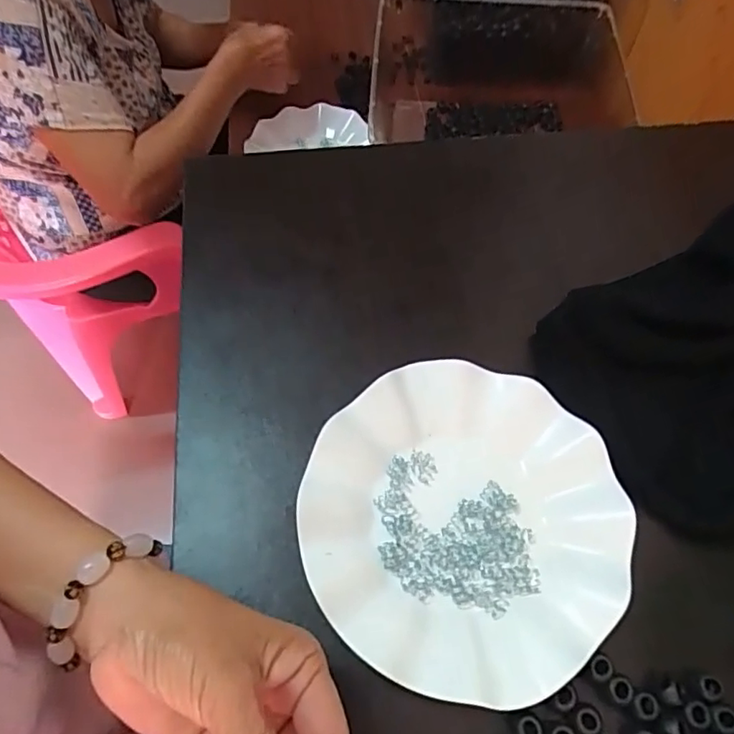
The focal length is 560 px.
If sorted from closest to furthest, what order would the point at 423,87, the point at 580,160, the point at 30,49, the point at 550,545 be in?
the point at 550,545 → the point at 580,160 → the point at 30,49 → the point at 423,87

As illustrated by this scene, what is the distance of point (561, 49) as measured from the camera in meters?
0.789

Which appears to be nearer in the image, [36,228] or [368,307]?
[368,307]

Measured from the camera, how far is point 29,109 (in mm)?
583

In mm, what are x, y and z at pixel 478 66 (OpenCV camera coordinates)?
(165, -444, 832)

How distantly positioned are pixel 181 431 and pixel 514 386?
216 mm

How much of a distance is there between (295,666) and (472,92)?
32.31 inches

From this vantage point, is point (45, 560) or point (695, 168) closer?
point (45, 560)

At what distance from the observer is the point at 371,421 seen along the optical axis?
1.166ft

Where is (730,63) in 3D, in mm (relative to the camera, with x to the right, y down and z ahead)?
(416, -347, 644)

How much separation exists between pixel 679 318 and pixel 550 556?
0.160 m

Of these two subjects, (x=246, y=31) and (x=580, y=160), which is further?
(x=246, y=31)

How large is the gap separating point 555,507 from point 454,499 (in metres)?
0.059

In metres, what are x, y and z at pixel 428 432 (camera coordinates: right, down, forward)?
(0.039, 0.042, 0.360)

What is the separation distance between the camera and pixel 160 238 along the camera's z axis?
74.8cm

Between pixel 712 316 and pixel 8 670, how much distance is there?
39.2 centimetres

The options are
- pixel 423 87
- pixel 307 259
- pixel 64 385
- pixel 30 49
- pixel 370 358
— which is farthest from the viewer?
pixel 64 385

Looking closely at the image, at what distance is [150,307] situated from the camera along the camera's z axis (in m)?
0.873

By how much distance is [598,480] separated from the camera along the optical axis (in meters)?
0.335

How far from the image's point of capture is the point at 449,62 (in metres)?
0.846

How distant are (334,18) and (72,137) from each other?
0.645 metres

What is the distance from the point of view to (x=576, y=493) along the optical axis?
33.6cm

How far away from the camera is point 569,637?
0.295m
